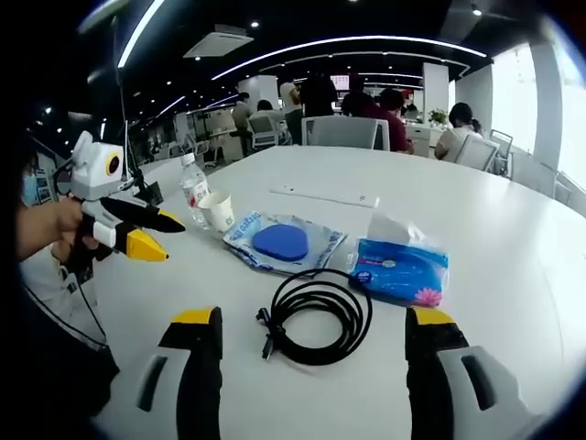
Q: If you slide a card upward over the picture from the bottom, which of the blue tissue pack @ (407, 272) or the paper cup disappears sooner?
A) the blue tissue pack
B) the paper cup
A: A
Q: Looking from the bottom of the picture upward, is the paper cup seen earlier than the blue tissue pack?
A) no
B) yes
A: A
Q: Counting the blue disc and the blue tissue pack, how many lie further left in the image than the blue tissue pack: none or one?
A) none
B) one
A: B
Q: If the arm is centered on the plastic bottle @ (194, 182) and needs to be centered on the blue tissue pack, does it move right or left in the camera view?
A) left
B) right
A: B
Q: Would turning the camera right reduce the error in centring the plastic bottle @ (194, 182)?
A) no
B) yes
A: A
